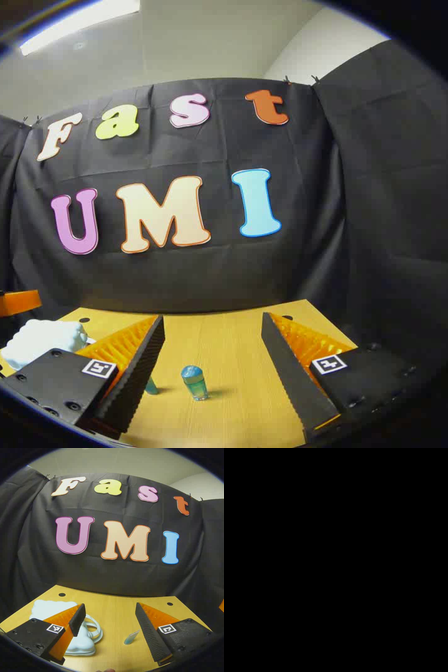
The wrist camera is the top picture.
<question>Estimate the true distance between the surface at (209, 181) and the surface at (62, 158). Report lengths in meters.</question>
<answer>0.831</answer>
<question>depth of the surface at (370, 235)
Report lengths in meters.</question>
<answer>0.757</answer>
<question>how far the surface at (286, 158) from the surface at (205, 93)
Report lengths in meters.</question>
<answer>0.597</answer>
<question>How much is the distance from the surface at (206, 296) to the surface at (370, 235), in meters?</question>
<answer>0.815</answer>
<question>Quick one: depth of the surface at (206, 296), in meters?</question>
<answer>0.772</answer>
